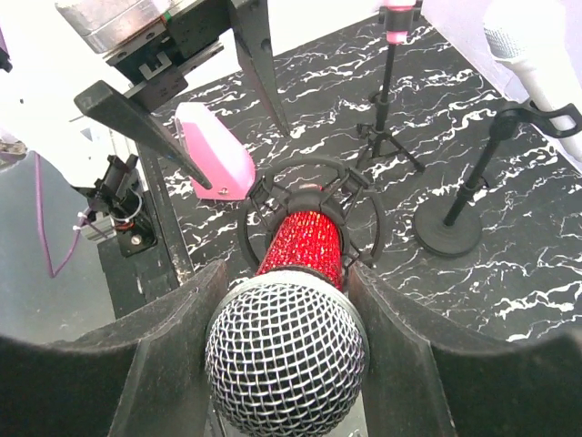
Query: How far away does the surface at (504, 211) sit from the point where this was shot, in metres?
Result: 0.622
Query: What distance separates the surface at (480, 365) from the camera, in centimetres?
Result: 4.7
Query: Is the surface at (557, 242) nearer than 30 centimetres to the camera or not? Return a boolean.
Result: false
